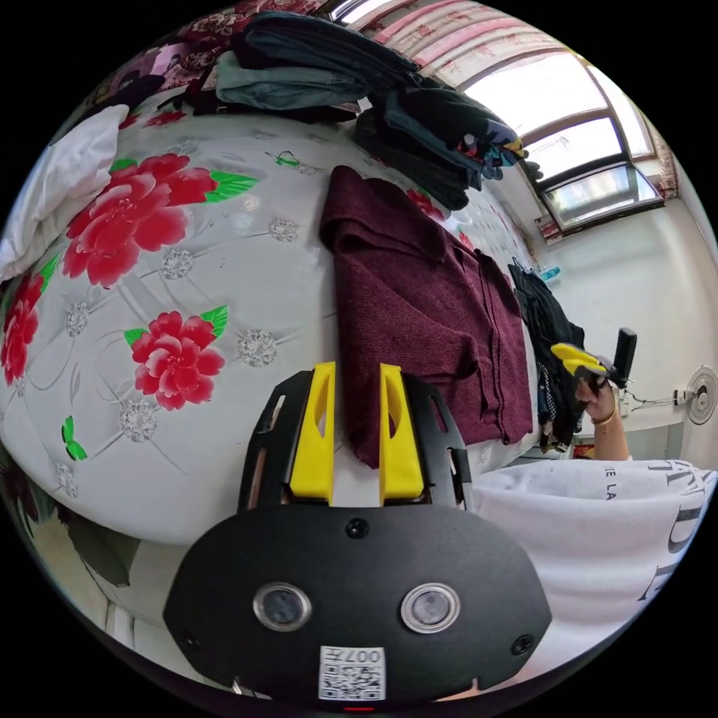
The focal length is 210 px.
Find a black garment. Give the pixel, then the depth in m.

(550, 336), 0.759 meters

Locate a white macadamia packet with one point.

I can't tell, because I don't see any white macadamia packet.

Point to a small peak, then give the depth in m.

I can't spot any small peak.

